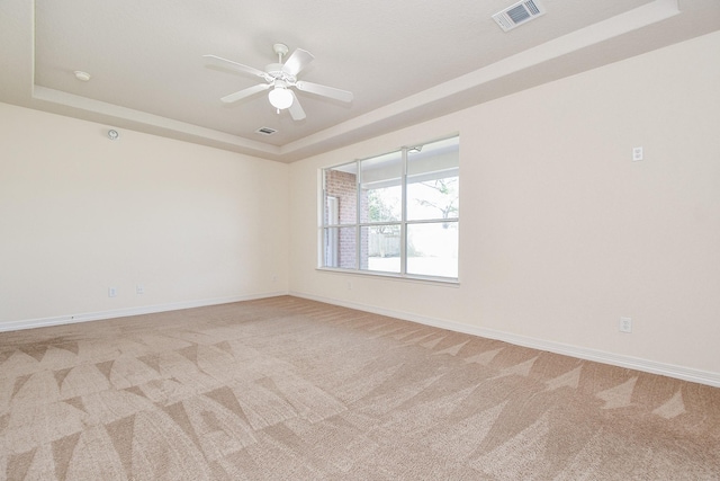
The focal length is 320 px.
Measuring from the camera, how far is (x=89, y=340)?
3.44m

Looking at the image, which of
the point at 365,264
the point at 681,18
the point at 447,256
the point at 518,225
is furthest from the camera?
the point at 365,264

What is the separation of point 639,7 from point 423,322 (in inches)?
141

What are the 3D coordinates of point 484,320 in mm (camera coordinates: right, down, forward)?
(1420, 913, 3637)

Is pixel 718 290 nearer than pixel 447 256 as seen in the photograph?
Yes

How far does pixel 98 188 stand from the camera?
14.3 ft

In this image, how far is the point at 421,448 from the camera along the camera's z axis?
1.69m

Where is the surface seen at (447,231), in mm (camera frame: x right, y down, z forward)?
(1132, -117, 4133)

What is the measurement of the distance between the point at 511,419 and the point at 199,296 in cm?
492

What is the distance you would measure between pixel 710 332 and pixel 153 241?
6.31 m

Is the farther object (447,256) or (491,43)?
(447,256)

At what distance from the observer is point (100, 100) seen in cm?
396

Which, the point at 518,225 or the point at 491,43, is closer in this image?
the point at 491,43

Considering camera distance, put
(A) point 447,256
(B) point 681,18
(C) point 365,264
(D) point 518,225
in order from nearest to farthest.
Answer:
1. (B) point 681,18
2. (D) point 518,225
3. (A) point 447,256
4. (C) point 365,264

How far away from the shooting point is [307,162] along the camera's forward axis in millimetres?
6066

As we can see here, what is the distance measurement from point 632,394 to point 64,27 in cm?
521

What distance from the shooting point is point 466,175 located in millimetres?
3807

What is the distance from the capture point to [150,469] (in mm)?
1516

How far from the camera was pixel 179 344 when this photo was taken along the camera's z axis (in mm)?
3340

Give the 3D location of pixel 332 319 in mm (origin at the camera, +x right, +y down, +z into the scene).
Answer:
(-385, 1099, 4441)

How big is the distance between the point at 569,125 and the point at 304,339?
3452mm

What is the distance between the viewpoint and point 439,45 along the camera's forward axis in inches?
112

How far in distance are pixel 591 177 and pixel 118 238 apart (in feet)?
19.1
